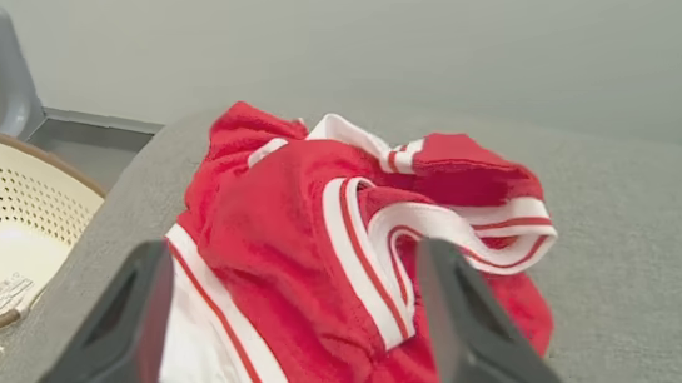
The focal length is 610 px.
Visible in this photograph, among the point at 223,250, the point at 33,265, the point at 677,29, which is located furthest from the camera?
the point at 33,265

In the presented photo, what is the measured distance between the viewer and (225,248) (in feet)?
0.947

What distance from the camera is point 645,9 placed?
26.94 inches

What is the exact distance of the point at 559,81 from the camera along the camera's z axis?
0.758 metres

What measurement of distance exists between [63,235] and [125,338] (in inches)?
32.07

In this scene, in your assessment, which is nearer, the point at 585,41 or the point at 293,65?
the point at 585,41

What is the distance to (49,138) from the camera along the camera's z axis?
3.107 feet

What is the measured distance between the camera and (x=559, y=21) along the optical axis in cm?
70.8

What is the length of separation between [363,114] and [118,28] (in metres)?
0.481

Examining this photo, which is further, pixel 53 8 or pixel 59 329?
pixel 53 8

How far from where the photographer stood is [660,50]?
2.334 feet

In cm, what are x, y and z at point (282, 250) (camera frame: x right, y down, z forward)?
(-2.6, 2.7, 27.0)

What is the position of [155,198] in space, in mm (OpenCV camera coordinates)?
(-123, 5, 401)

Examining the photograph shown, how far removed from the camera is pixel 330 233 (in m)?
0.261

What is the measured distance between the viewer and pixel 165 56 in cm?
82.9

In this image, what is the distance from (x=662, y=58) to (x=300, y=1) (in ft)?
1.381

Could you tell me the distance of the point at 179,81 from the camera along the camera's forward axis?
0.853m

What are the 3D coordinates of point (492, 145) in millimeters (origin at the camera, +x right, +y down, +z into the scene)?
(108, -32, 449)

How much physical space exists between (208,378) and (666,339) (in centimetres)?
22.8

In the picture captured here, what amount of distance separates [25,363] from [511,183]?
254 mm

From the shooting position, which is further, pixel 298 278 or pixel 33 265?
pixel 33 265

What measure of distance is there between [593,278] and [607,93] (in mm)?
482

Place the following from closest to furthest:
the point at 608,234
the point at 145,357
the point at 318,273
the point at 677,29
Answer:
the point at 145,357, the point at 318,273, the point at 608,234, the point at 677,29
